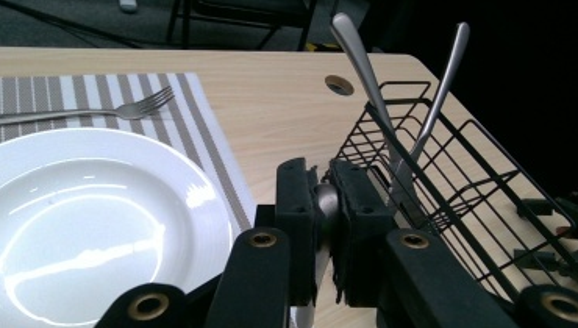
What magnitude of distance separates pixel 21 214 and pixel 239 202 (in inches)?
6.90

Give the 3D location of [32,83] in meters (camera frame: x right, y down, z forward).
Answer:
(-0.268, -0.084, 0.354)

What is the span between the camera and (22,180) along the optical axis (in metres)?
0.259

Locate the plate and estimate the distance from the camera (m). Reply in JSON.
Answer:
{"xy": [77, 219], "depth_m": 0.272}

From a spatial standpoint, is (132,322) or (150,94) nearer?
(132,322)

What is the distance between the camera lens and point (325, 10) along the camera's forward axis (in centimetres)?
222.1

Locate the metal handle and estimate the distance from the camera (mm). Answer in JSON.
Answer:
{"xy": [324, 197], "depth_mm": 94}

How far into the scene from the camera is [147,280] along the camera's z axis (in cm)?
25.9

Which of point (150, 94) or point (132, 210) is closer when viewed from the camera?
point (132, 210)

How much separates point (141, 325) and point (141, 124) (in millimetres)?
346

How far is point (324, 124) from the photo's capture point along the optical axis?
18.10 inches

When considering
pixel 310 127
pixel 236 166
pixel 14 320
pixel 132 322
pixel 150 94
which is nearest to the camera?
pixel 132 322

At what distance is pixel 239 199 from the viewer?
1.116 ft

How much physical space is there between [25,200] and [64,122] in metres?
0.103

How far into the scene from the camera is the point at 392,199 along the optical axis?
1.003ft

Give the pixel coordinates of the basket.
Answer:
[460,171]

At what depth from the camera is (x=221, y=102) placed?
42.3 centimetres

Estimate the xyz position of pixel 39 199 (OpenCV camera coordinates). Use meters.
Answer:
(-0.198, 0.028, 0.268)

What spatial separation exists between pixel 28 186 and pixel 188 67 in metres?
0.244

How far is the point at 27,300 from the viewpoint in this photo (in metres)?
0.228
